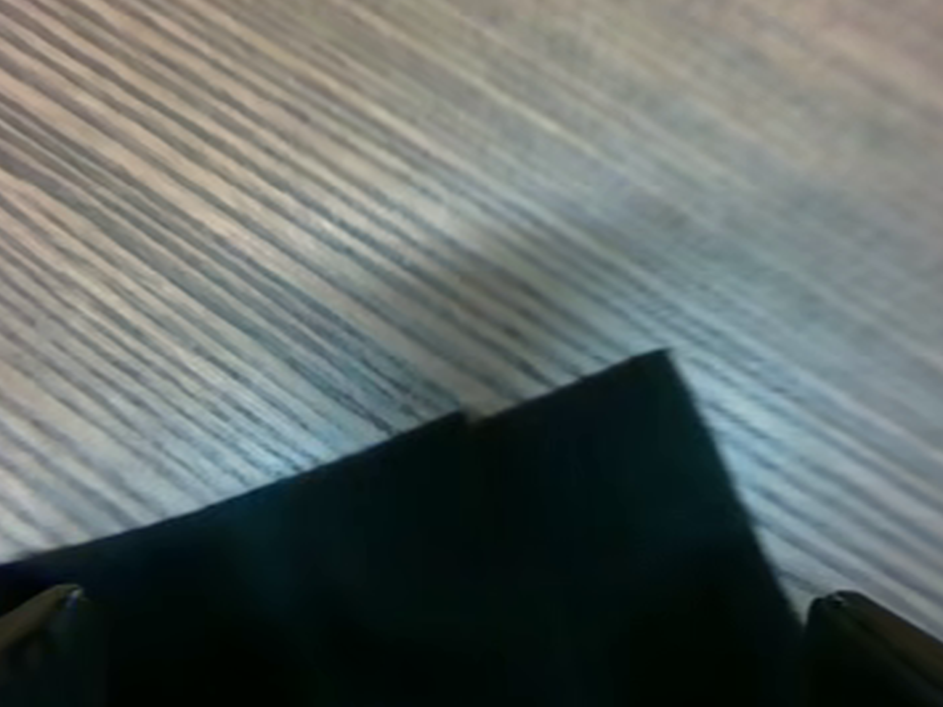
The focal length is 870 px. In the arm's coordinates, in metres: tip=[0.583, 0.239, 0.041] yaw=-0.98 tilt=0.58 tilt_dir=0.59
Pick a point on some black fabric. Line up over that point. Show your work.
Black fabric: pixel (474, 617)
Where the gripper would land: (451, 583)
Offset right in the image ~ 0.004 m
Offset up in the image ~ -0.005 m
Image right, in the arm's axes = (cos(yaw), sin(yaw)) = (cos(-0.98), sin(-0.98)) = (0.557, -0.830)
Image up, in the arm's axes = (-sin(yaw), cos(yaw)) = (0.830, 0.557)
Move = offset right * image right + offset up * image up = 0.004 * (0.557, -0.830) + (-0.005) * (0.830, 0.557) = (-0.002, -0.006) m
Target = tip + move = (0.583, 0.239) + (-0.002, -0.006) = (0.581, 0.233) m
Length of the move = sqrt((-0.002)**2 + (-0.006)**2) = 0.006 m
Lined up to begin with (within 0.02 m)? 0.006 < 0.02, so yes
